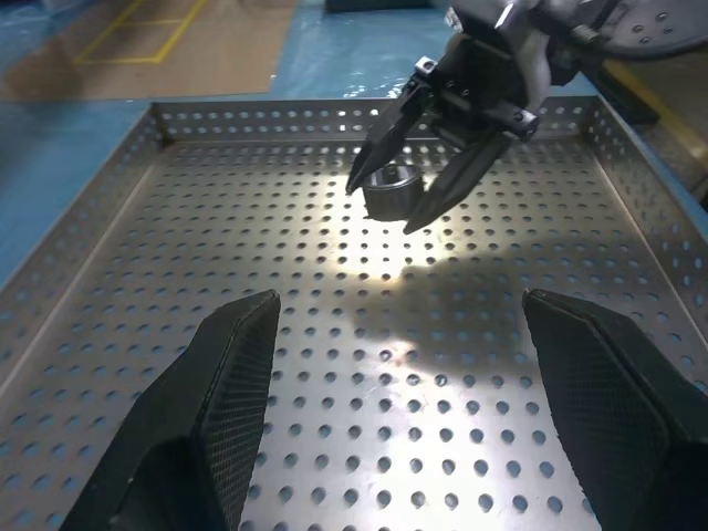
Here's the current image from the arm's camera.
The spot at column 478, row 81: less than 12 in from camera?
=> yes
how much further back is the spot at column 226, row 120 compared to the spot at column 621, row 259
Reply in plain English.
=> Roughly 4.8 in.
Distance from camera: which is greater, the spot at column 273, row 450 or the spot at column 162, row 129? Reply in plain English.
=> The spot at column 162, row 129 is more distant.
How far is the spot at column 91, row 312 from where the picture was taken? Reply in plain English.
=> Looks like 10.7 in.
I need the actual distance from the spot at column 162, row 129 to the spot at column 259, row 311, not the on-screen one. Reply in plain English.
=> Straight line: 15.1 in.
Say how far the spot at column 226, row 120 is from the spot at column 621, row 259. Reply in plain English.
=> Roughly 13.5 in in a straight line.
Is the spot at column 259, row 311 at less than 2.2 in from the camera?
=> no
